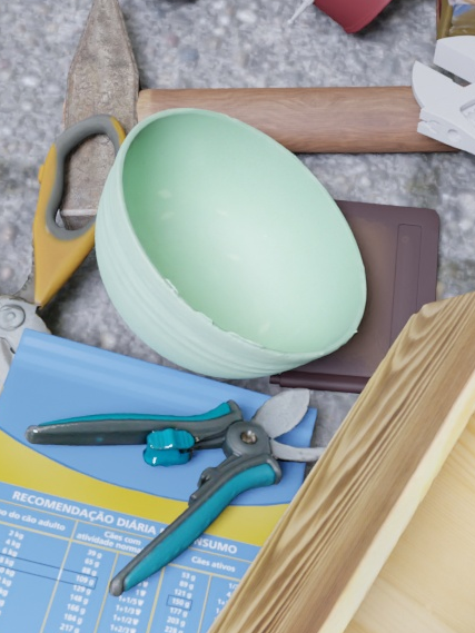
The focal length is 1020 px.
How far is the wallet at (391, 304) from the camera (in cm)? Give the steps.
Edges: (403, 206), (333, 391)
Actual size across the view ≈ 11.5 cm
Size in pixels = √((403 − 333)² + (391 − 206)²) = 198 px
Depth = focal length × actual size / size in pixels = 1020 × 11.5 / 198 = 59.2 cm
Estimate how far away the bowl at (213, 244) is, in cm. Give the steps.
Edges: (94, 247), (358, 247)
Actual size across the view ≈ 13.8 cm
Size in pixels = 358 − 94 = 264 px
Depth = focal length × actual size / size in pixels = 1020 × 13.8 / 264 = 53.3 cm
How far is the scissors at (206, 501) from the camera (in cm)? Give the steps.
Edges: (25, 433), (321, 454)
Actual size across the view ≈ 13.3 cm
Size in pixels = √((321 − 25)² + (454 − 433)²) = 297 px
Depth = focal length × actual size / size in pixels = 1020 × 13.3 / 297 = 45.7 cm
